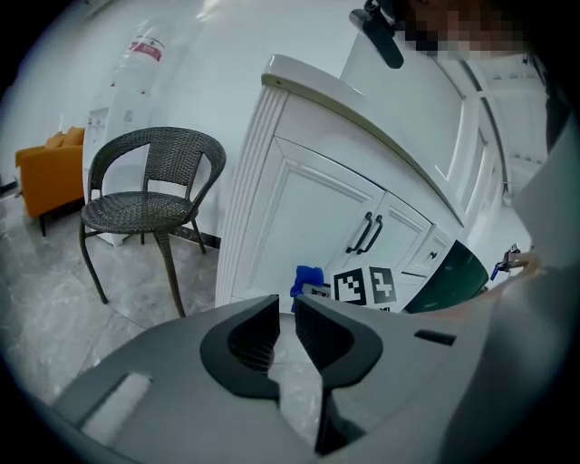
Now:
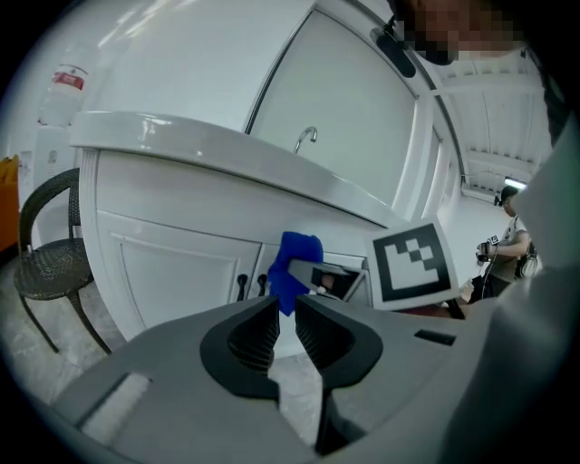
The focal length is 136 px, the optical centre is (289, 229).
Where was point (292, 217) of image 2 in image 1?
[403, 177]
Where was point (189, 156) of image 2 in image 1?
[376, 124]
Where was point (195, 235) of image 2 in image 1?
[354, 174]
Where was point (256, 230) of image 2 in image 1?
[386, 180]
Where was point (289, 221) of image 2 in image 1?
[401, 179]
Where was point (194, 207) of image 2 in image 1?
[359, 155]
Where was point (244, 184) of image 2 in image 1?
[386, 150]
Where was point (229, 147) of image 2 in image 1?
[392, 127]
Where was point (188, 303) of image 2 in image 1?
[322, 233]
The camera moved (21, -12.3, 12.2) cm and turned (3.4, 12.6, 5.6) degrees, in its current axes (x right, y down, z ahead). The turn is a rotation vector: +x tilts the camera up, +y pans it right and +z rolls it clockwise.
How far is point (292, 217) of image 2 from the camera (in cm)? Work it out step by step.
Same point in image 1: (403, 177)
Lens distortion: too large to triangulate
Depth by eye ≈ 23.1 cm
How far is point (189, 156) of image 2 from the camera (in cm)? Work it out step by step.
Same point in image 1: (376, 124)
Lens distortion: too large to triangulate
Depth by eye ≈ 12.2 cm
